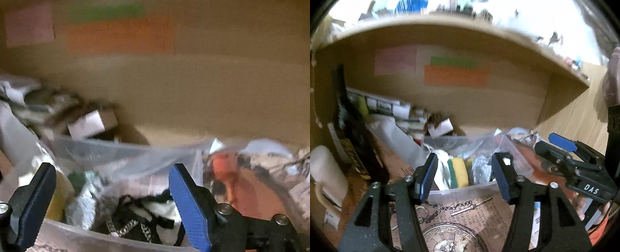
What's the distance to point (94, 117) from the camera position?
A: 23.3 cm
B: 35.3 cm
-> B
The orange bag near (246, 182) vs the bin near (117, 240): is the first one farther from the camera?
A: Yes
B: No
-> A
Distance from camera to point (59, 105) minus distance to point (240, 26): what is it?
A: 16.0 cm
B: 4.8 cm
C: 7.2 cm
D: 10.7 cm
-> B
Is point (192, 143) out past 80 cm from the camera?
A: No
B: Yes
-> A
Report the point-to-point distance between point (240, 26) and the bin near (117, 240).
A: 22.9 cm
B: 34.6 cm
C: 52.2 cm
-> B
